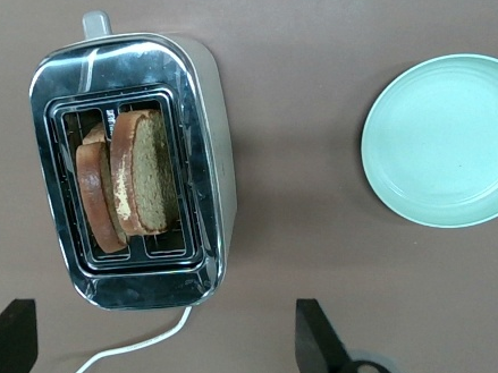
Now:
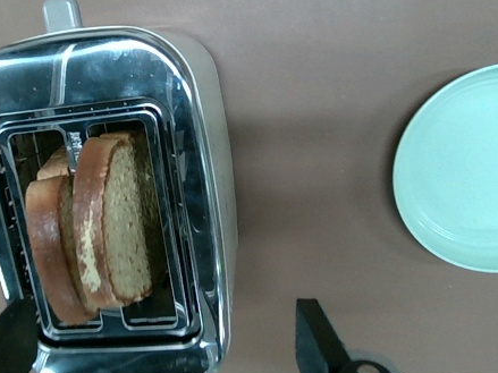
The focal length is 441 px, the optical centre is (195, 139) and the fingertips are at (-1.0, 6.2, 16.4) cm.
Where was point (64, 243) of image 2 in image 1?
[103, 188]
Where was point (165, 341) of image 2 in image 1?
[176, 267]
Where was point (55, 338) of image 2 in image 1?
[94, 268]
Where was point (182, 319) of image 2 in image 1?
[189, 249]
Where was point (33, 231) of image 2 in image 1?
[82, 179]
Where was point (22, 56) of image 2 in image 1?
[71, 55]
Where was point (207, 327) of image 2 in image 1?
[208, 254]
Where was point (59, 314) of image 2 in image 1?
[100, 242]
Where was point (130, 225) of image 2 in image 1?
[150, 177]
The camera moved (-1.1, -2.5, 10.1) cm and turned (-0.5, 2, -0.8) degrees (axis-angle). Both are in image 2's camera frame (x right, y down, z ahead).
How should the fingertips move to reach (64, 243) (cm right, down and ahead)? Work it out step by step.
Same point in image 1: (103, 188)
Lens distortion: small
Corrected for the turn = (103, 188) rotated by (0.5, -2, 0.8) degrees = (86, 183)
Disparity in y = 183 − 243 = -60 px
Pixels from centre = 183 − 139 = 44 px
Depth = (focal length × move down − pixels from centre × move ahead) ÷ disparity = (441 × (-2.5) − 44 × 10.1) ÷ (-60) = (-1102.5 − 444.4) ÷ (-60) = -1546.9 ÷ (-60) = 25.8 cm
Right of the camera = (x − centre x) × depth ÷ focal length = (64 − 195) × 25.8 ÷ 441 = -7.7 cm
Down from the camera = (y − centre y) × depth ÷ focal length = (243 − 139) × 25.8 ÷ 441 = 6.1 cm
Offset = (right, down, depth) − fingertips = (-7.7, 6.1, 25.8) − (-1.0, 6.2, 16.4) = (-6.7, -0.1, 9.4) cm
Would closing now pinch that exact spot? no
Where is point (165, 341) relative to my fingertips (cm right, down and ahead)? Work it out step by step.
Same point in image 1: (176, 267)
Lens distortion: small
Corrected for the turn = (176, 267) rotated by (0.5, -2, 0.8) degrees = (159, 263)
Disparity in y = 263 − 341 = -78 px
Pixels from centre = 263 − 139 = 124 px
Depth = (focal length × move down − pixels from centre × move ahead) ÷ disparity = (441 × (-2.5) − 124 × 10.1) ÷ (-78) = (-1102.5 − 1252.4) ÷ (-78) = -2354.9 ÷ (-78) = 30.2 cm
Right of the camera = (x − centre x) × depth ÷ focal length = (165 − 195) × 30.2 ÷ 441 = -2.1 cm
Down from the camera = (y − centre y) × depth ÷ focal length = (341 − 139) × 30.2 ÷ 441 = 13.8 cm
Offset = (right, down, depth) − fingertips = (-2.1, 13.8, 30.2) − (-1.0, 6.2, 16.4) = (-1.1, 7.6, 13.8) cm
Would closing now pinch that exact spot? no
